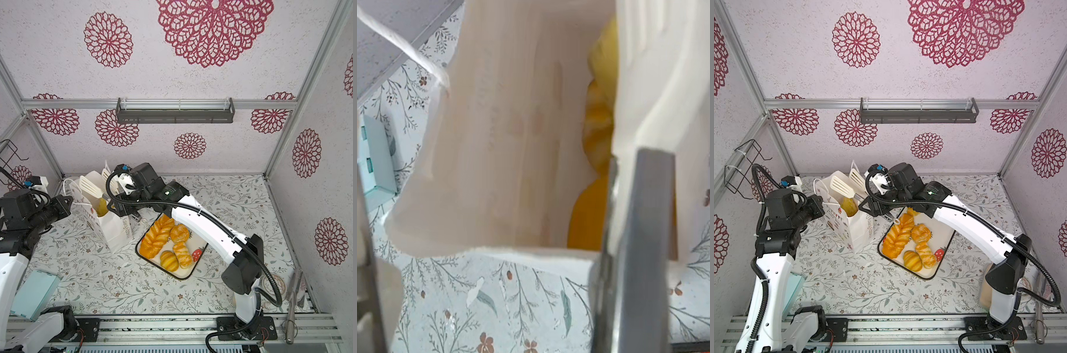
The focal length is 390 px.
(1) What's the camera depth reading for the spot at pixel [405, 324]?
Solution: The spot at pixel [405, 324] sits about 445 mm away.
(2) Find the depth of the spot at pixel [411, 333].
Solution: 440 mm.
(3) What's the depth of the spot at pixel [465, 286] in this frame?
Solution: 433 mm, roughly.
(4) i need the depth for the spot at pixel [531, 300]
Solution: It's 408 mm away.
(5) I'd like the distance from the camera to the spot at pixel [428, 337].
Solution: Around 433 mm.
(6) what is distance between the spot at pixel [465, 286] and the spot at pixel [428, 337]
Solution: About 61 mm apart.
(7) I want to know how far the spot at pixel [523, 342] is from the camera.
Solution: Approximately 403 mm.
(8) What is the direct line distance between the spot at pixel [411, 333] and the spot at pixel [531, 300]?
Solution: About 139 mm, straight-line.
